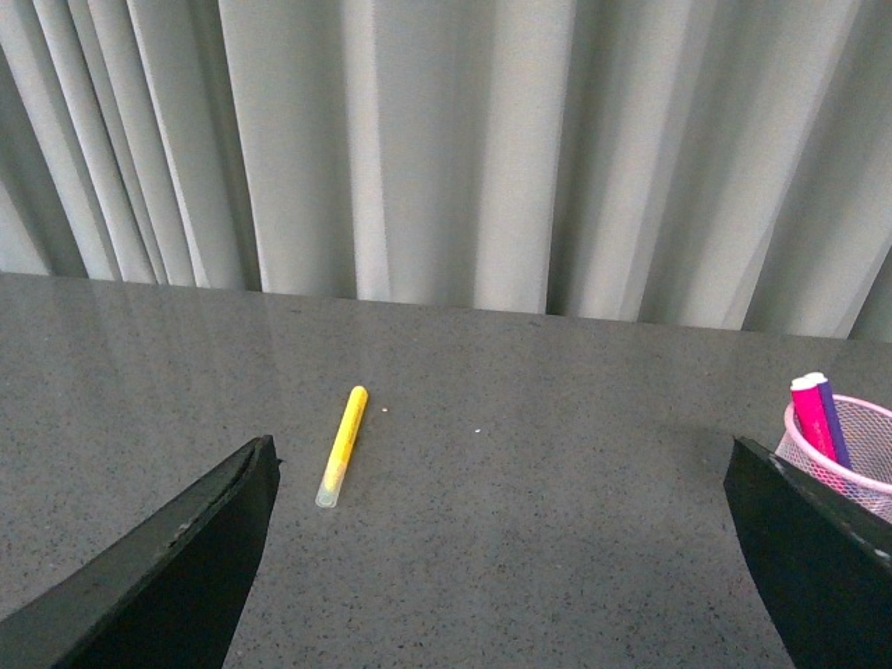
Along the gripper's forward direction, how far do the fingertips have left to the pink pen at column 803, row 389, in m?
Approximately 0.222 meters.
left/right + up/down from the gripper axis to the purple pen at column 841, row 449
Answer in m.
Move 0.257 meters right and 0.178 meters down.
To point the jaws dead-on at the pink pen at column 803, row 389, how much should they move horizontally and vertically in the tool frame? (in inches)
Go 9.0 inches right and 5.5 inches down.
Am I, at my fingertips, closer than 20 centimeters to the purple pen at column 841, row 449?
nope
